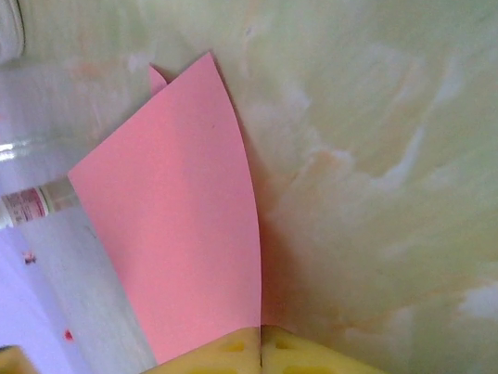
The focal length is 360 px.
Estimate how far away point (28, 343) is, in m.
0.668
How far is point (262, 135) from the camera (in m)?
0.079
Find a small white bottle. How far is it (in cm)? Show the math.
Pixel: (31, 203)
Endpoints: (22, 191), (31, 219)
Size in the image = √((31 − 22)² + (219 − 191)²) = 29 px
Physical size ≈ 2.6 cm
Distance from the camera = focal length × physical size ÷ size in the image = 360 × 2.6 ÷ 29 = 32.3 cm
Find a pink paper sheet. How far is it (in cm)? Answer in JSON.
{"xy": [165, 193], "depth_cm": 11.9}
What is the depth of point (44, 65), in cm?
18.3
